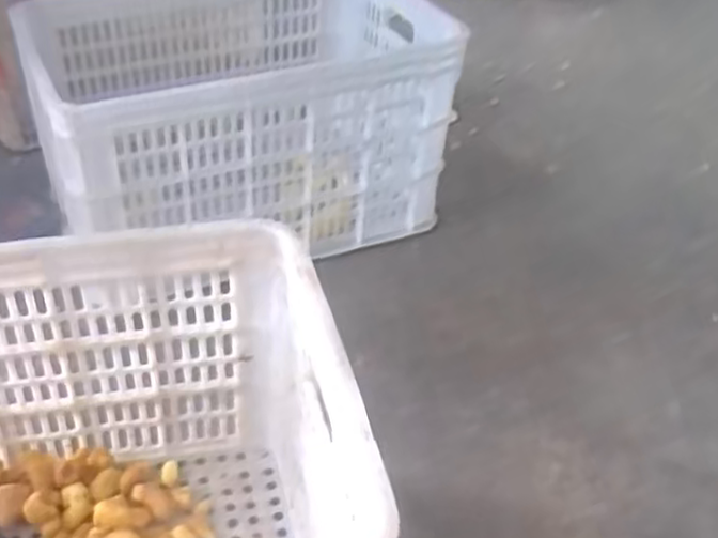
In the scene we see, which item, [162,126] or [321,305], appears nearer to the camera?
[321,305]

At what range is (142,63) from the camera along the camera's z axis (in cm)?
121.8

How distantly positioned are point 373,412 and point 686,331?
1.425 ft

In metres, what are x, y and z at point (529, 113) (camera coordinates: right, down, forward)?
(0.302, -0.276, 1.544)

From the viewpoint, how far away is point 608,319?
1067mm

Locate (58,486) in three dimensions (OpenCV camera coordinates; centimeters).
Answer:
(-29.1, 21.0, 72.9)

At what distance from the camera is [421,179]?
114.1 centimetres

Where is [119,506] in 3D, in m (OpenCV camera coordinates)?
(-0.231, 0.228, 0.728)

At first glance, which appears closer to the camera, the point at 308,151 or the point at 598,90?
the point at 308,151

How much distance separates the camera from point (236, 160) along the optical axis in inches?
38.23

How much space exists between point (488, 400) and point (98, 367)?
449 mm

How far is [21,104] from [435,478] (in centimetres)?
83.7

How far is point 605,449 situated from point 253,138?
53.1cm

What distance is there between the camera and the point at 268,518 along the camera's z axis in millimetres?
761

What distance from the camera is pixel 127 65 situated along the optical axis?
3.979ft

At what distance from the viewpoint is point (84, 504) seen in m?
0.723

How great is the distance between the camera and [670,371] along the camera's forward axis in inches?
39.33

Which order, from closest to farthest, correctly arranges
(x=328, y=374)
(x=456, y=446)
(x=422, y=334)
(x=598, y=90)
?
(x=328, y=374)
(x=456, y=446)
(x=422, y=334)
(x=598, y=90)

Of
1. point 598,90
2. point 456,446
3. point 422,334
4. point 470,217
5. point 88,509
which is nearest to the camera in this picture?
point 88,509

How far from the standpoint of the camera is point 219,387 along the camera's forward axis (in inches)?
31.07

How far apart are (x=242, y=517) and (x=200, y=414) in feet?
0.376

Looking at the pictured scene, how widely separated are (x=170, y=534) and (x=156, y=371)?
0.511 feet
